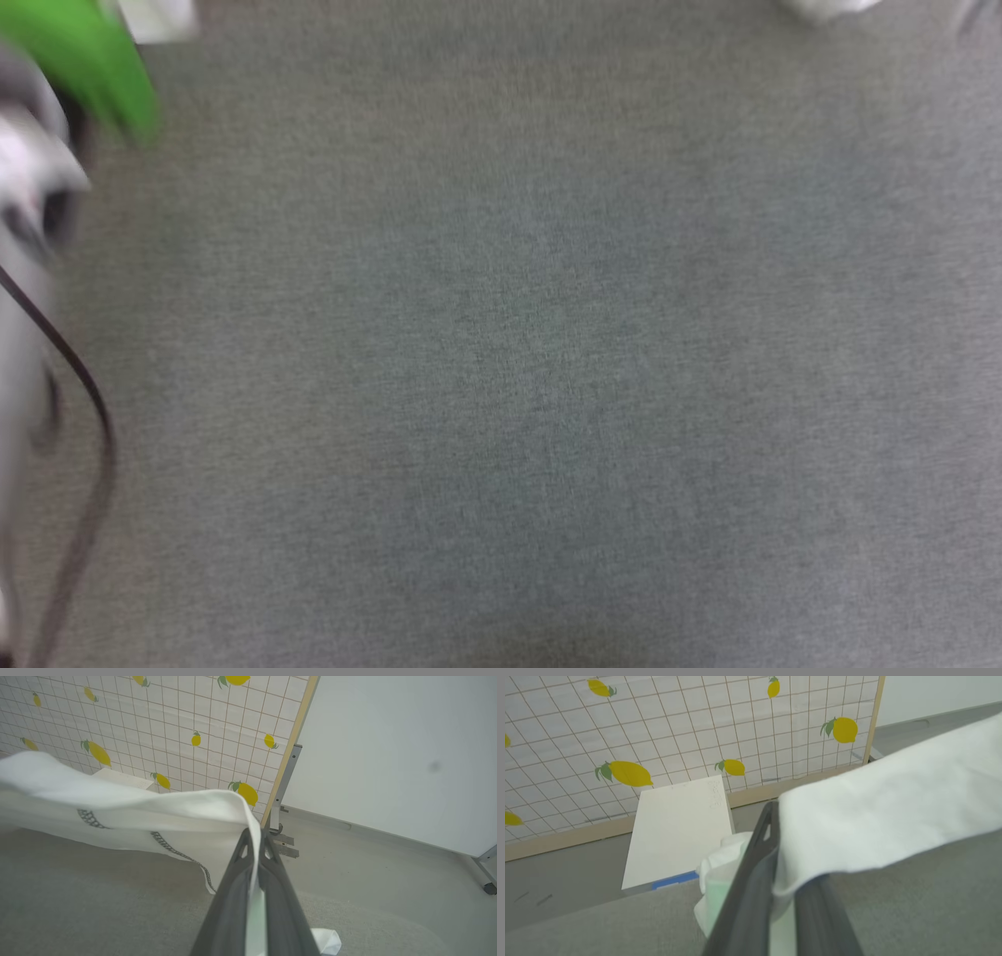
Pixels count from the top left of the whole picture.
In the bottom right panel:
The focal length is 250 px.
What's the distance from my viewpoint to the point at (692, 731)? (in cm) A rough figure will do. 60
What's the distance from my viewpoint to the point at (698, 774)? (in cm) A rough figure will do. 69
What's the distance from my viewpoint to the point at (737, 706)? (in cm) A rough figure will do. 57
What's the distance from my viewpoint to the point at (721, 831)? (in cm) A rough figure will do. 56
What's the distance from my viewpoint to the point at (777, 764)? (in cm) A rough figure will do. 72
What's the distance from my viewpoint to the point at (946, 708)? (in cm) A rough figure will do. 92
